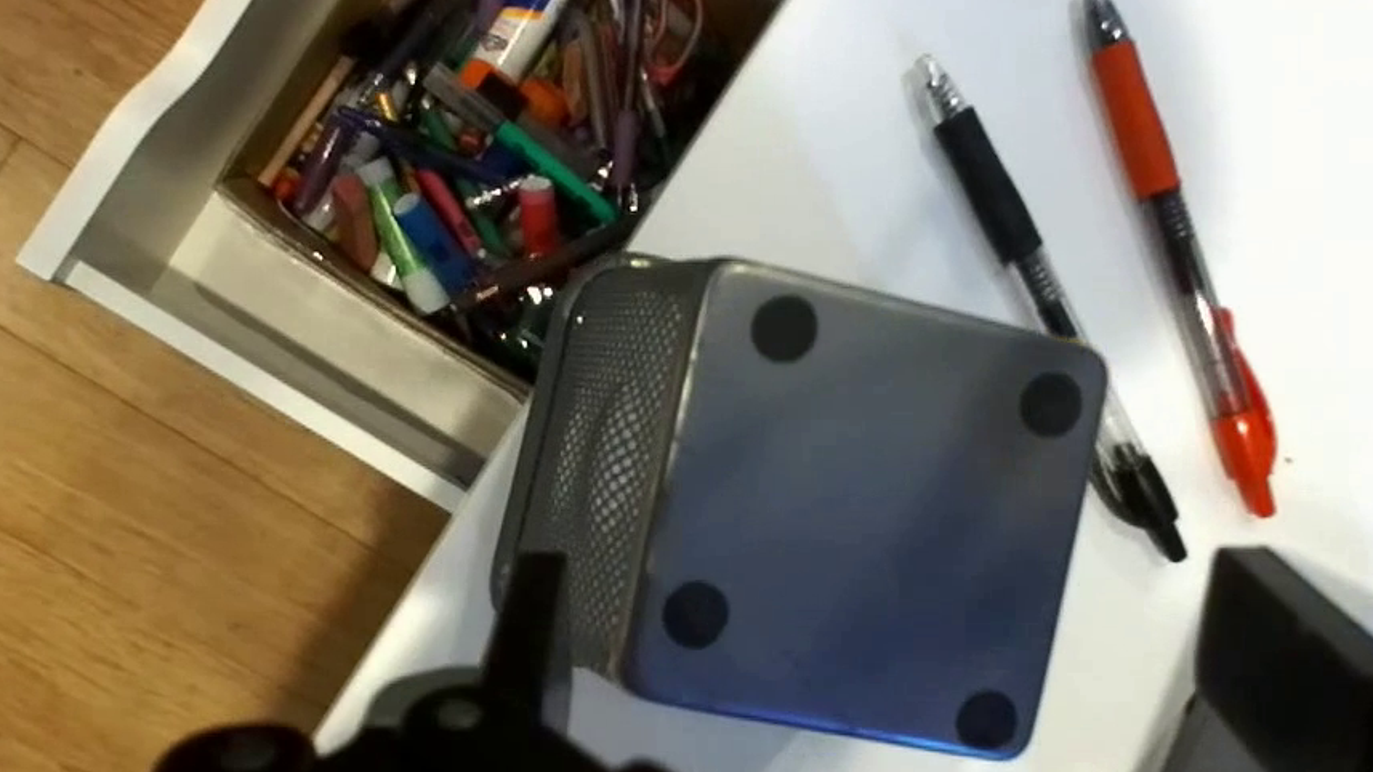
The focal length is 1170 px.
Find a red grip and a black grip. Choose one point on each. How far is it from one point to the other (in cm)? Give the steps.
Red grip: pixel (1115, 63), depth ≈ 29.4 cm
Black grip: pixel (981, 172), depth ≈ 28.9 cm
Offset across the image ≈ 4.5 cm
Depth offset = 29.4 - 28.9 = 0.5 cm
Straight-line distance = sqrt(offset across the image^2 + depth offset^2) = sqrt(4.5^2 + 0.5^2) = 4.5 cm
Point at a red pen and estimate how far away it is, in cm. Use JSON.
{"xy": [1244, 431], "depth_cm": 30.6}
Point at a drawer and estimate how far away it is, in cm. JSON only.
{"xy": [162, 236], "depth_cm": 60.0}
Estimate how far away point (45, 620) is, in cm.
101.6
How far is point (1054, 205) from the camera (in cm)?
30.2
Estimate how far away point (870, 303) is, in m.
0.18
